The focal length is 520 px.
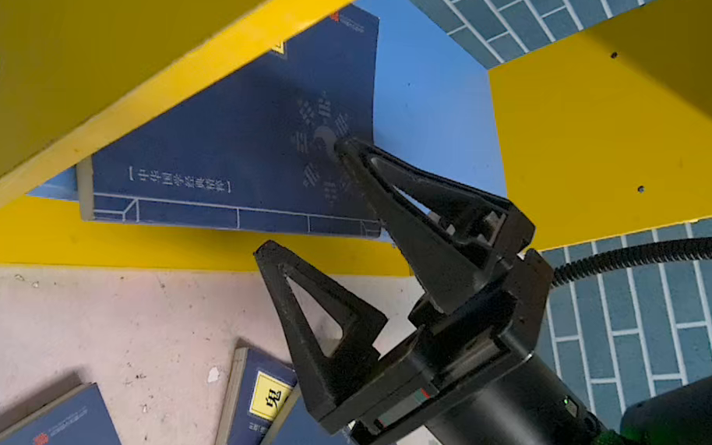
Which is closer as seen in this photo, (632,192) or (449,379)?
(449,379)

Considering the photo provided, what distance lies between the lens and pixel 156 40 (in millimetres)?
120

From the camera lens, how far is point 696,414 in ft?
0.55

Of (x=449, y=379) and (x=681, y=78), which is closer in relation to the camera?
(x=449, y=379)

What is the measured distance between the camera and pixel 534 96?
0.58m

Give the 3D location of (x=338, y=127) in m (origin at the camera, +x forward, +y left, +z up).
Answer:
(0.294, 0.011, 0.048)

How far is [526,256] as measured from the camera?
20.6cm

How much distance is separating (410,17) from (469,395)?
0.35m

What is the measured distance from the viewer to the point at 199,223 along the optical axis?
0.21 m

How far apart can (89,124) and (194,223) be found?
0.254 ft

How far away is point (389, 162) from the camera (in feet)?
0.68

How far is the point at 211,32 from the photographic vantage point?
0.359 ft

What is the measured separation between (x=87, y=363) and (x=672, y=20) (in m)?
0.56

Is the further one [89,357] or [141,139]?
[89,357]

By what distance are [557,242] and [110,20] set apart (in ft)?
1.65

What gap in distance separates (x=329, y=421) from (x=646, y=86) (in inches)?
18.36

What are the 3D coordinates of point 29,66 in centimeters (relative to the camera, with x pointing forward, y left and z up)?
(15.7, 9.8, 4.3)

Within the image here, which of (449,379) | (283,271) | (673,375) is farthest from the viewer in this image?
(673,375)

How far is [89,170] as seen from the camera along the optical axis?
0.18 metres

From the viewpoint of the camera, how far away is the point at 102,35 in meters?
0.13

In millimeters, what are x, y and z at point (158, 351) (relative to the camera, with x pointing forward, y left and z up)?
(355, 137, -84)

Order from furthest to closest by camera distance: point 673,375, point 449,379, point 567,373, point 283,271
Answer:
point 567,373 > point 673,375 > point 283,271 > point 449,379

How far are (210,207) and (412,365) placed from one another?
103 mm
